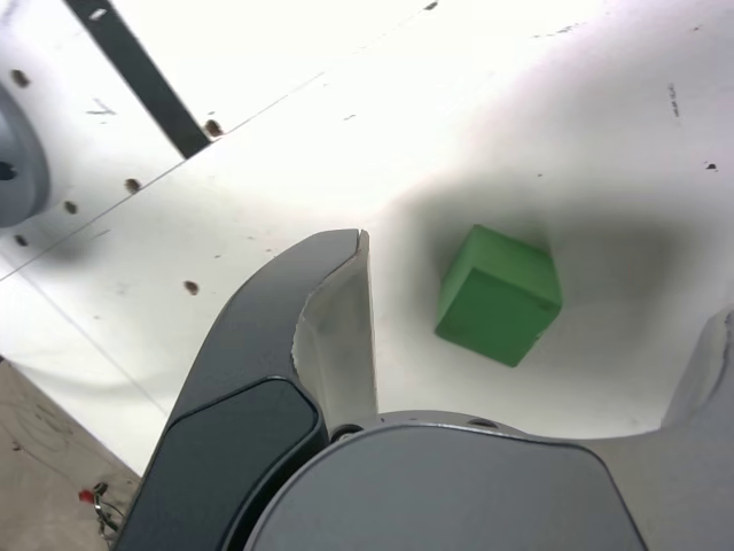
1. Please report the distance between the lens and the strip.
Roughly 205 millimetres.
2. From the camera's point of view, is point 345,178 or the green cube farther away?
Point 345,178 is the more distant one.
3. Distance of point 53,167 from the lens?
Around 246 millimetres.
